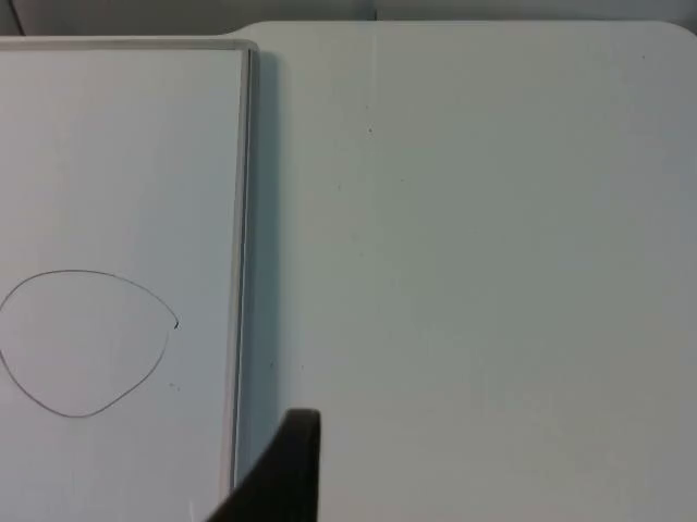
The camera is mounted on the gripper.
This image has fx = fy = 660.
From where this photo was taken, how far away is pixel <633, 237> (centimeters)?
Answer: Approximately 51.9cm.
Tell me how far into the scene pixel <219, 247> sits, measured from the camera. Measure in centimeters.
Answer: Looks like 49.4cm.
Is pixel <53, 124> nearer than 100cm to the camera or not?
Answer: yep
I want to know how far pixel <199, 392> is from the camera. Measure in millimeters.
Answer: That's 417mm.
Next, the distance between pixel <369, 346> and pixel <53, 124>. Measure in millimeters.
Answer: 349mm or so.
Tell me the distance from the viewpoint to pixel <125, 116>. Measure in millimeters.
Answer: 588mm or so.
